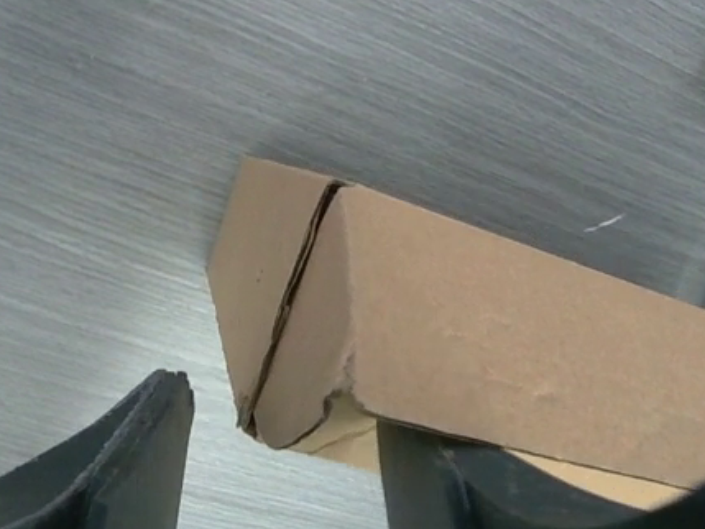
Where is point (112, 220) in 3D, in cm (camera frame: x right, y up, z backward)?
(-11.4, 2.1, -29.9)

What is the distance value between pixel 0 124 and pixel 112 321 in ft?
0.34

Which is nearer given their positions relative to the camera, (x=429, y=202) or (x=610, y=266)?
(x=429, y=202)

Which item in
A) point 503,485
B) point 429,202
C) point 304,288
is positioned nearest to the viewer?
point 503,485

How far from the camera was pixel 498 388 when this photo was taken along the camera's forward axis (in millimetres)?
132

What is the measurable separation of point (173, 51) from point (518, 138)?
0.18 meters

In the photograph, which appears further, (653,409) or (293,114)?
(293,114)

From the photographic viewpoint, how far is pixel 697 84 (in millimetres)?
374

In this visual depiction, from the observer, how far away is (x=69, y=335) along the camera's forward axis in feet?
0.99

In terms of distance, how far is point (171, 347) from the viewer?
1.033 feet

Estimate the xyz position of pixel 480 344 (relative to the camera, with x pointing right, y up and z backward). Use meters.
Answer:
(0.027, -0.017, -0.138)

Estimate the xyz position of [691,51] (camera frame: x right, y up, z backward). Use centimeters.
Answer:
(18.1, 11.4, -37.0)

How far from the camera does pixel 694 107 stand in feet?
1.23

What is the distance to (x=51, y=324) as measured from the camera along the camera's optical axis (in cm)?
29.7

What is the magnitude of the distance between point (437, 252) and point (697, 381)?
7.9cm

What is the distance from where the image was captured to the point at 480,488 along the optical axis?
0.08 meters

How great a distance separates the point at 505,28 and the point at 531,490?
30.2 cm

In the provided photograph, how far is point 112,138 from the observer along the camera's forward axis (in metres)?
0.29

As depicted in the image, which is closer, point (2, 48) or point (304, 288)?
point (304, 288)

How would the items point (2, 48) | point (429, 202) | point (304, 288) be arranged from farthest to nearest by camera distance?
point (429, 202)
point (2, 48)
point (304, 288)

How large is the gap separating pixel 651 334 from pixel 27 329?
263mm

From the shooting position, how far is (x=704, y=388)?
0.559 ft

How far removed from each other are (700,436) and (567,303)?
0.04 metres
